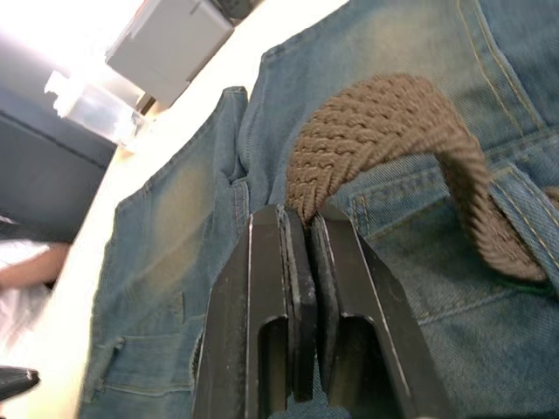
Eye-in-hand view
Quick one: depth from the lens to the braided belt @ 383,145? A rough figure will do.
~7cm.
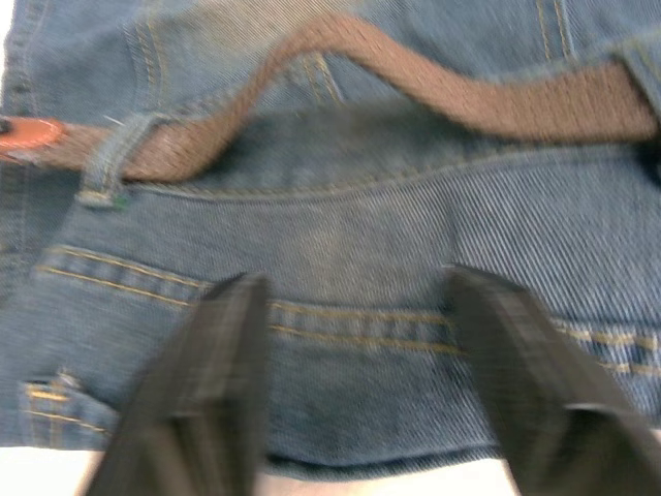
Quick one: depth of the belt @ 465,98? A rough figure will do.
~11cm.
